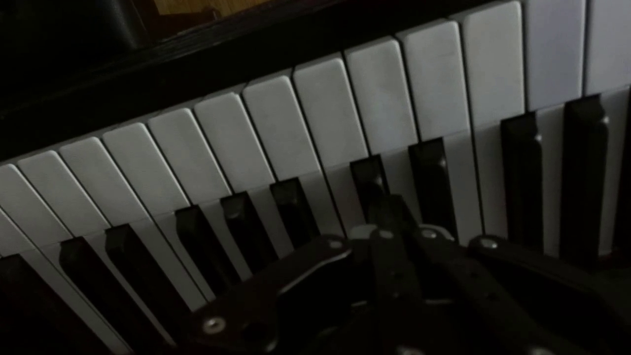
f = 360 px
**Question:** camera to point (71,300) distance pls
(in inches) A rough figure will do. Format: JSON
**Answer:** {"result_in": 9}

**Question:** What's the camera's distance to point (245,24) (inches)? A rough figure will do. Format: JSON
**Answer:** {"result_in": 7}

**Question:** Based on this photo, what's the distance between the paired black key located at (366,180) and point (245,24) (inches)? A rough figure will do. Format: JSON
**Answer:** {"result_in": 4}

